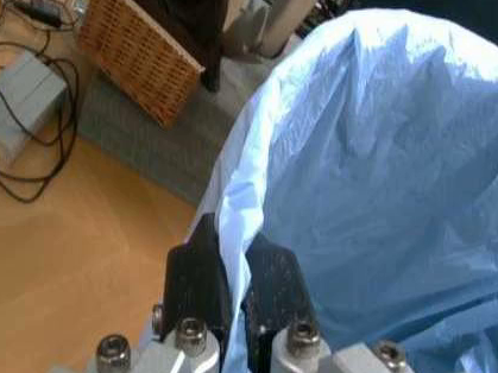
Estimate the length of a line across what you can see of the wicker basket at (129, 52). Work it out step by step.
True size ≈ 17.4 cm
Edge pixels: (108, 75), (156, 24)
Size in the image = sqrt((156 - 108)^2 + (75 - 24)^2) = 70 px
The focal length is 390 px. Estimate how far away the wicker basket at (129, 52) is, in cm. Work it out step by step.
Depth = focal length * true size / size in the image = 390 * 17.4 / 70 = 96.9 cm
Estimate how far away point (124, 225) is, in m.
0.99
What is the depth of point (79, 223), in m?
0.93
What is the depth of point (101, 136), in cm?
103.4
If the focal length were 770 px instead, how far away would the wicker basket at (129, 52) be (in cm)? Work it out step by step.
Depth = focal length * true size / size in the image = 770 * 17.4 / 70 = 191.4 cm
